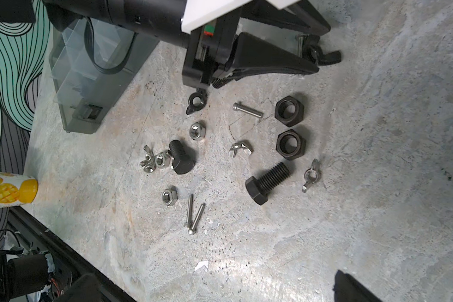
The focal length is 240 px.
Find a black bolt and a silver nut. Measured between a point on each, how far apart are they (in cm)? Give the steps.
Black bolt: pixel (261, 185), depth ≈ 22.2 cm
Silver nut: pixel (198, 131), depth ≈ 29.3 cm
Gap in the image plane ≈ 8.2 cm
Depth gap = 29.3 − 22.2 = 7.1 cm
Straight-line distance = √(gap in the image plane² + depth gap²) = √(8.2² + 7.1²) = 10.8 cm
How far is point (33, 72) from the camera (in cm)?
68.3
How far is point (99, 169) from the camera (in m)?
0.424
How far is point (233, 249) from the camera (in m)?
0.250
